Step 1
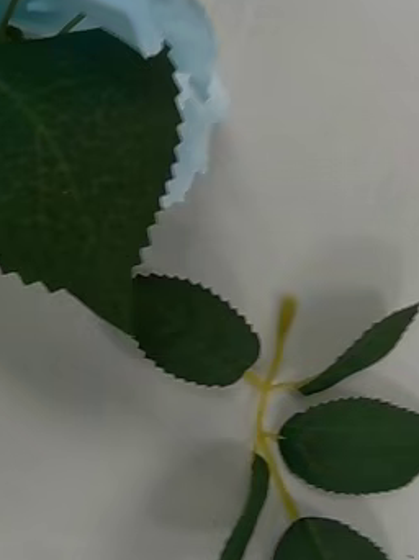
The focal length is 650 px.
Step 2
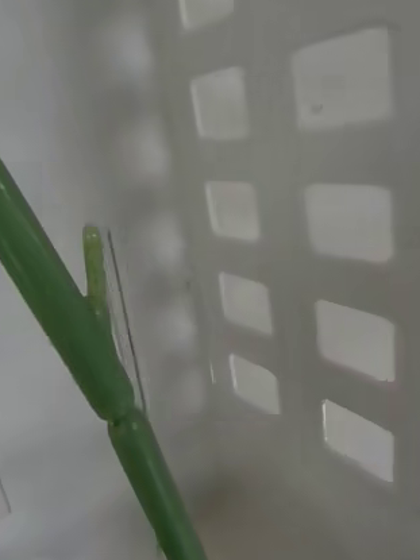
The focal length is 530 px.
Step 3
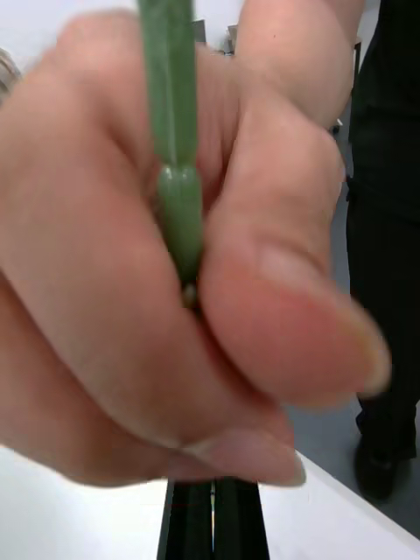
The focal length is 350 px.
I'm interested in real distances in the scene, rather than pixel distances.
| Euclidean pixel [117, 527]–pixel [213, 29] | 289.7 cm. |
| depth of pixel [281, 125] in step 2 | 12.1 cm. |
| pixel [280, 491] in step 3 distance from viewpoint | 34.0 cm. |
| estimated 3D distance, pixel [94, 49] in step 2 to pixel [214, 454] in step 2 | 12.6 cm. |
